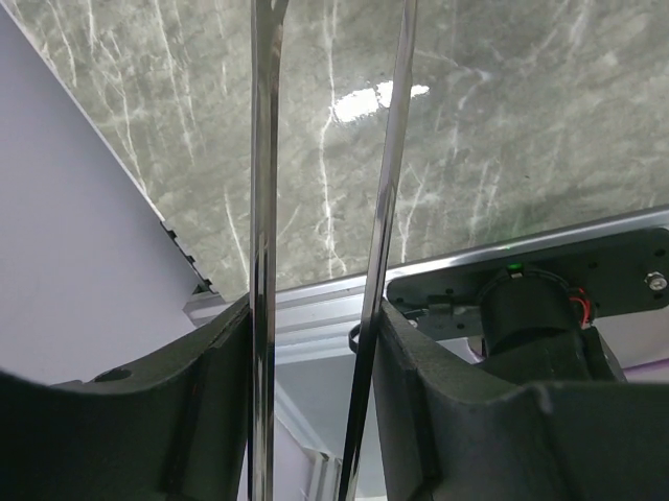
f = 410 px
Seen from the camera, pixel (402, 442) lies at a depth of 7.8 cm.
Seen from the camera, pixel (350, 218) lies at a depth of 30.8 cm.
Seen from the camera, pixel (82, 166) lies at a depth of 31.0 cm.
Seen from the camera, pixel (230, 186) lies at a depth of 30.8 cm.
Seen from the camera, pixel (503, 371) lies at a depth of 22.1 cm.
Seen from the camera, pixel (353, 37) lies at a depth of 23.3 cm.
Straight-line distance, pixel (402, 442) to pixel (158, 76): 27.3 cm.
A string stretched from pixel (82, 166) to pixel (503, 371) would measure 32.5 cm.
